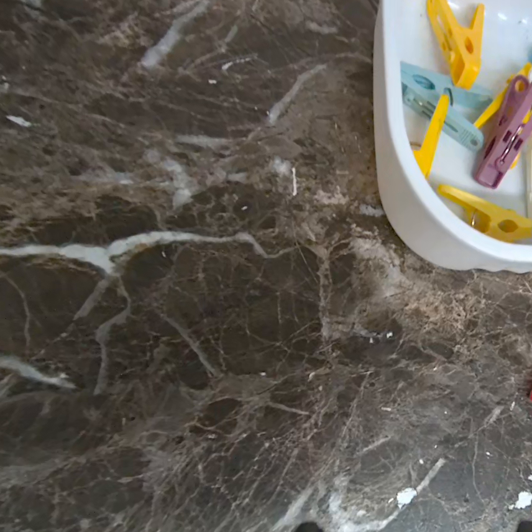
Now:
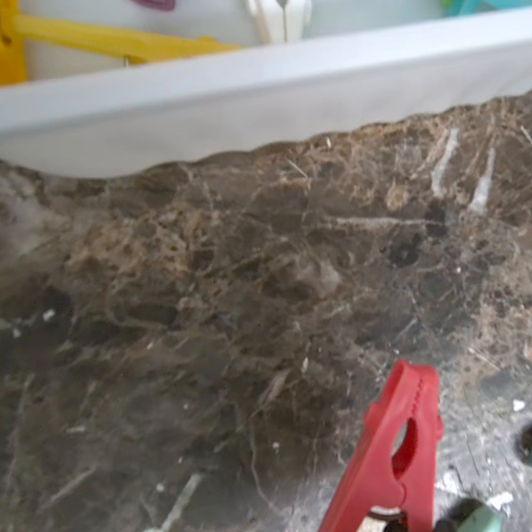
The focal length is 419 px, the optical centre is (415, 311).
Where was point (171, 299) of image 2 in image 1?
[451, 344]
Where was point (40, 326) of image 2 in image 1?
[383, 340]
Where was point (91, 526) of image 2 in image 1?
[379, 475]
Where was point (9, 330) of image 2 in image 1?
[368, 338]
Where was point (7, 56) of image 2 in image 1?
hidden
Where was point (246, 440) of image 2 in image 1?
[473, 445]
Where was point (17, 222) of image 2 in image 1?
[387, 277]
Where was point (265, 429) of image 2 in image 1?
[484, 441]
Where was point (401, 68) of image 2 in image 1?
out of view
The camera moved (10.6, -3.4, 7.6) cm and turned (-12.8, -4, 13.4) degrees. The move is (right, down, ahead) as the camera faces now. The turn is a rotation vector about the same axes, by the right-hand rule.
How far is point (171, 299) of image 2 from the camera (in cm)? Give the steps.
Match in image 1: (451, 344)
Lens distortion: small
Without the rotation = (451, 344) rotated by (12.8, 4, -13.4) degrees = (477, 238)
Disparity in x = 477 − 171 = 306 px
Pixels from centre = 477 − 415 = 62 px
Depth = (focal length × move right − pixels from centre × move ahead) / disparity = (419 × 10.6 − 62 × 7.6) / 306 = (4441.4 − 471.2) / 306 = 3970.2 / 306 = 13.0 cm
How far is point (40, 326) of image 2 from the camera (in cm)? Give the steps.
Match in image 1: (383, 340)
Lens distortion: small
Without the rotation = (383, 340) rotated by (12.8, 4, -13.4) degrees = (409, 250)
Disparity in x = 409 − 40 = 369 px
Pixels from centre = 409 − 415 = -6 px
Depth = (focal length × move right − pixels from centre × move ahead) / disparity = (419 × 10.6 − (-6) × 7.6) / 369 = (4441.4 − (-45.6)) / 369 = 4487 / 369 = 12.2 cm
